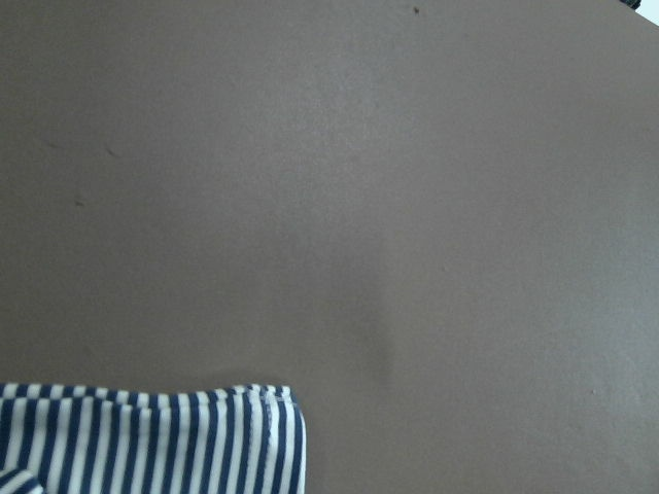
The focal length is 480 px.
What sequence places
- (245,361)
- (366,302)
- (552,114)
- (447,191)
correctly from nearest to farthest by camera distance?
1. (245,361)
2. (366,302)
3. (447,191)
4. (552,114)

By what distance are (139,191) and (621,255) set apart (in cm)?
25.4

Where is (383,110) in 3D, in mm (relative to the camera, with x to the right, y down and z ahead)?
(25, -63, 221)

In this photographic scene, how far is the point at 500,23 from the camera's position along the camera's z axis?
257 mm

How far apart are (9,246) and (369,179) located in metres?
0.139

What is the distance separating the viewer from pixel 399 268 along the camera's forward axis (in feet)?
0.698

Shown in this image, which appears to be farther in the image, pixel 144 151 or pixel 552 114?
pixel 552 114

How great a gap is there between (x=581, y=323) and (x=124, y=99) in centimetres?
24.1

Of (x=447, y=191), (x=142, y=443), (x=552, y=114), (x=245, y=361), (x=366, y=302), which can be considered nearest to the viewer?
(x=142, y=443)

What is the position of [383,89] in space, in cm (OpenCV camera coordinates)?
(2.5, -7.3, 22.3)

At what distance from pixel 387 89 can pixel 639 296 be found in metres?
0.187

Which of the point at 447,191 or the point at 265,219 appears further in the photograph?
the point at 447,191

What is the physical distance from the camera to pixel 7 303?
0.505ft

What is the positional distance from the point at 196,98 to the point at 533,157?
174 millimetres

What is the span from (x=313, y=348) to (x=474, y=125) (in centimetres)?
13.9

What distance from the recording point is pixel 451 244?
225 mm

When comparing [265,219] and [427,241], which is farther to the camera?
[427,241]

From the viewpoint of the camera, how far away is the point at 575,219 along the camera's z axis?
10.20 inches

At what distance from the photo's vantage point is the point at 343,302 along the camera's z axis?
0.200 metres

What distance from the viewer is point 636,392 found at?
0.849ft

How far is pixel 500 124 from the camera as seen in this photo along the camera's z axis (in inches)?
9.76

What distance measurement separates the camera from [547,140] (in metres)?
0.259

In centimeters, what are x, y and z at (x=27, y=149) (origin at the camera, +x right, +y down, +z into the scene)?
(-10.4, -3.3, 16.3)
